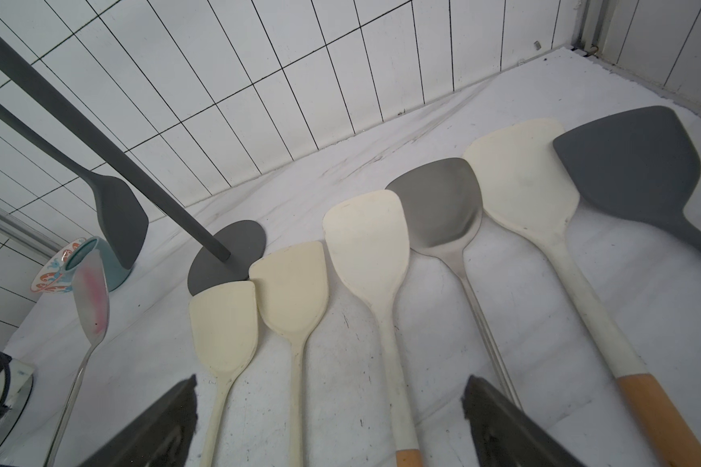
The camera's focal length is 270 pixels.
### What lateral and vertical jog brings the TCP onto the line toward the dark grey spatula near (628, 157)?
Go 25.3 cm to the right and 4.5 cm up.

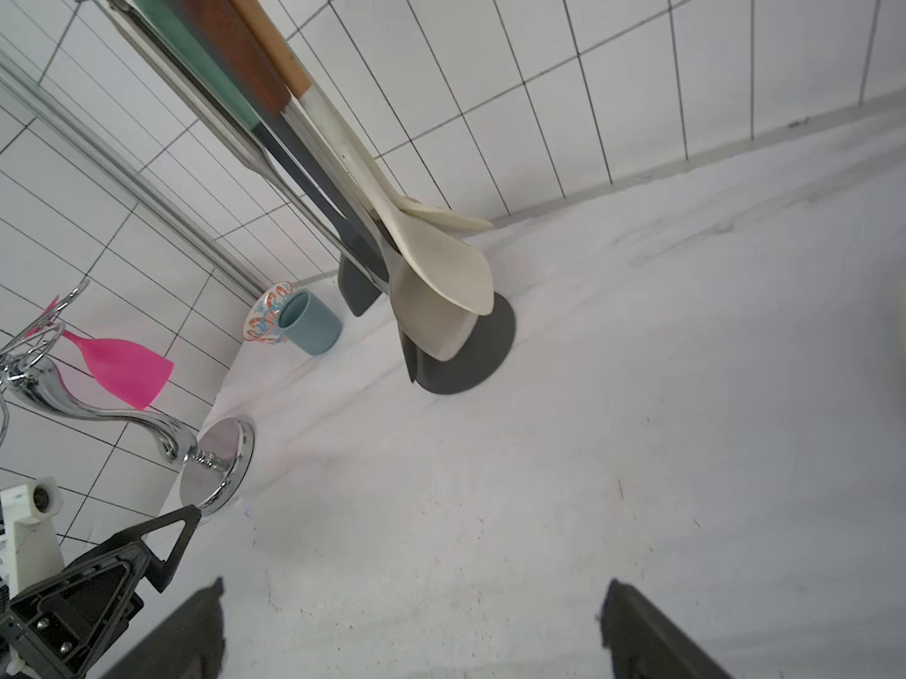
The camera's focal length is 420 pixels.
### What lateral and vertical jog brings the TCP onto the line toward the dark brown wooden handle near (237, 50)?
Go 11.1 cm to the left and 13.9 cm up.

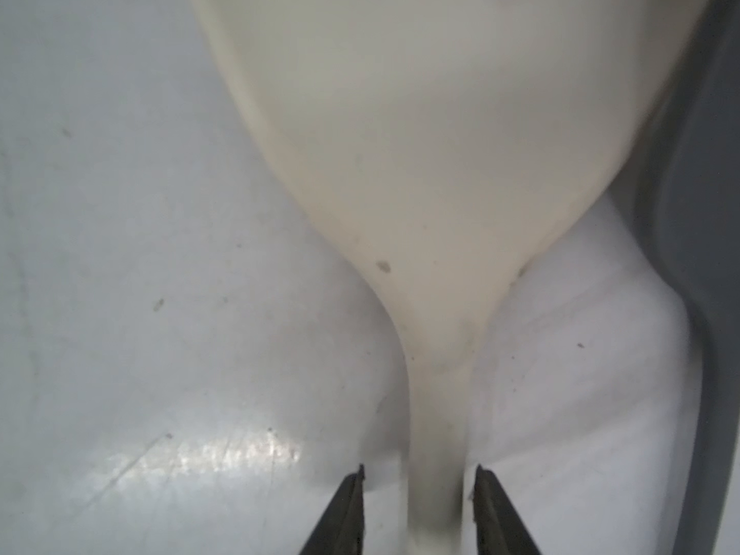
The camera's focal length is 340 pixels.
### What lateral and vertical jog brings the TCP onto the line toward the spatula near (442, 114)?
Go 0.4 cm to the right and 8.8 cm up.

